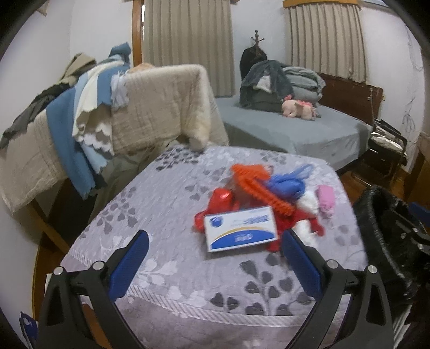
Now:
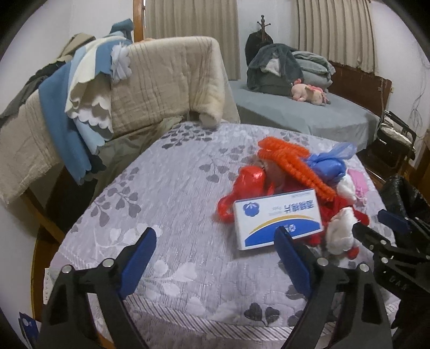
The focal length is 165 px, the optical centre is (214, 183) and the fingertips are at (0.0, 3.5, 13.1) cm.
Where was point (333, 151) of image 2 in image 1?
[294, 172]
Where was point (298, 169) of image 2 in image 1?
[256, 190]
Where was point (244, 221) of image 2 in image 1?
[210, 230]
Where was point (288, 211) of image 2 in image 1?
[246, 223]
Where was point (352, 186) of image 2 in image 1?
[313, 201]
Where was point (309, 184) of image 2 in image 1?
[266, 201]
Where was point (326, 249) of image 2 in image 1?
[283, 255]
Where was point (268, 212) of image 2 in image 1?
[230, 224]
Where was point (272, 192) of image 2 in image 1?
[237, 209]
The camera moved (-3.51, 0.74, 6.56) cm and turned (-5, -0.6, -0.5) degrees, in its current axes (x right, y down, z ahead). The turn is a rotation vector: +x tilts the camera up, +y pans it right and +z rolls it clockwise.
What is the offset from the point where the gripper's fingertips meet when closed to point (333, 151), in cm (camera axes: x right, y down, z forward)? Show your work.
Same point in image 1: (294, 172)
Lens distortion: too large to triangulate
Depth by eye ≈ 20.3 cm
Right of the camera ≈ 18.4 cm
Down from the camera ≈ -4.9 cm
From the fingertips = (right, down, depth) − fingertips = (18.4, -4.9, 20.3) − (0.0, 3.5, 13.1) = (18.4, -8.4, 7.2) cm
Would the fingertips close on that exact spot? no
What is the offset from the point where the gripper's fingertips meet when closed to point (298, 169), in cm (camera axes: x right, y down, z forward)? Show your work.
Same point in image 1: (256, 190)
Lens distortion: too large to triangulate
Depth by eye ≈ 18.1 cm
Right of the camera ≈ 10.1 cm
Down from the camera ≈ -1.7 cm
From the fingertips = (right, down, depth) − fingertips = (10.1, -1.7, 18.1) − (0.0, 3.5, 13.1) = (10.1, -5.2, 5.0) cm
Would the fingertips close on that exact spot? no
